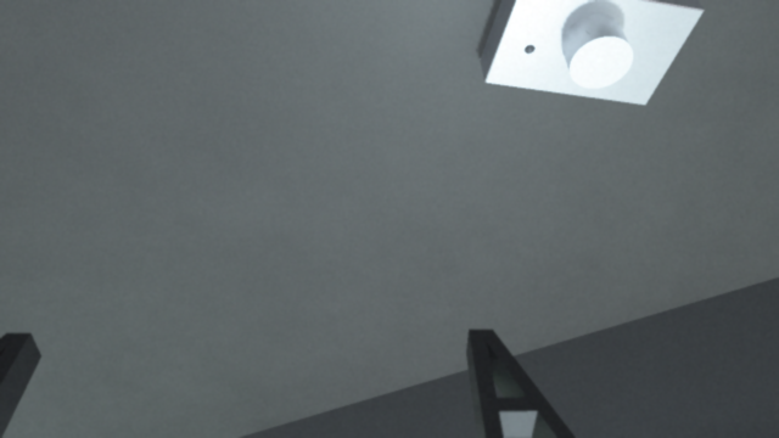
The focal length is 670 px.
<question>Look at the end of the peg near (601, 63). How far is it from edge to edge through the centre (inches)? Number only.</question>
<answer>1</answer>
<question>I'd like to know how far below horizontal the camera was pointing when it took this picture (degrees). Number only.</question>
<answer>41</answer>
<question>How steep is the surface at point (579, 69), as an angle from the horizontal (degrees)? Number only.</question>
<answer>0</answer>
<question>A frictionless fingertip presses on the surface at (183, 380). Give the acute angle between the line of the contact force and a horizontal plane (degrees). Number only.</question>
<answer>90</answer>
